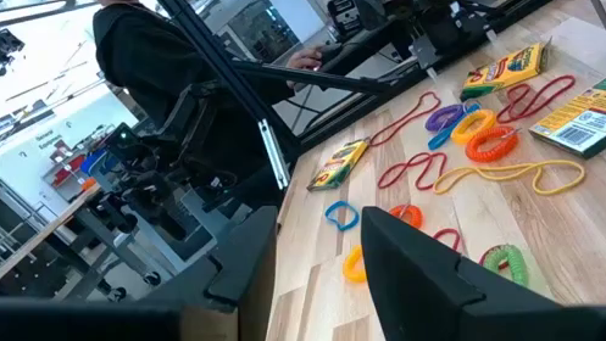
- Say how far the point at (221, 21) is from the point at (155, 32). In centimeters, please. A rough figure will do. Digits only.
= 382
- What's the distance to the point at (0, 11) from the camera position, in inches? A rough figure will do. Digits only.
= 122
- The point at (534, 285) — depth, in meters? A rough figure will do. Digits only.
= 0.28
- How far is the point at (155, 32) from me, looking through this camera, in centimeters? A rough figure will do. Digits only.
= 88
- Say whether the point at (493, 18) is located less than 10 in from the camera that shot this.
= Nope.
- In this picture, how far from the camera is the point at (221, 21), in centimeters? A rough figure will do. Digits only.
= 439
